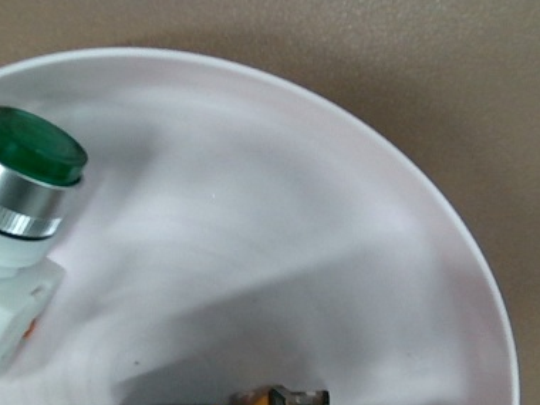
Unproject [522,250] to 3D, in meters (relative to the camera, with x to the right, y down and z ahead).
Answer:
(0.066, 0.013, 0.144)

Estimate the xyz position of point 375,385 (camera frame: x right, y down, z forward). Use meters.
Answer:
(0.030, 0.051, 0.151)

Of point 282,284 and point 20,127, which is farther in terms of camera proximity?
point 282,284

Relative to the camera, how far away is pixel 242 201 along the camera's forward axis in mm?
141

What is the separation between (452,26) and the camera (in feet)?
0.434

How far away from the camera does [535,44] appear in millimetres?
132

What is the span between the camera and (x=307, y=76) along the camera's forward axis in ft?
0.449

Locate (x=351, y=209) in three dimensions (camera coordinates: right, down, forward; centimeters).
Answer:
(2.0, 0.2, 13.8)

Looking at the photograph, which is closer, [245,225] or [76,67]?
[76,67]

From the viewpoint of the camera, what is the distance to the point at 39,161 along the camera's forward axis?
11.9 centimetres

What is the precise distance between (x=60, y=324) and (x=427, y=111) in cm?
11.4

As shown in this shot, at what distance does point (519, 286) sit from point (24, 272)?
12.7 cm

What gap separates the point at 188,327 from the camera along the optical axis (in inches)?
5.98

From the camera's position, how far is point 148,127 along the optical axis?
0.445 ft

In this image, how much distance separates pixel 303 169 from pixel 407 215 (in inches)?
1.08

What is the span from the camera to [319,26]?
5.27 inches

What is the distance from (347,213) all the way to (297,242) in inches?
0.59

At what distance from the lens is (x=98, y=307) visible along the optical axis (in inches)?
5.95

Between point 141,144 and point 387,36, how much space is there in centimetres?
6.5

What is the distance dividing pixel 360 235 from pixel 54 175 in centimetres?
7.4
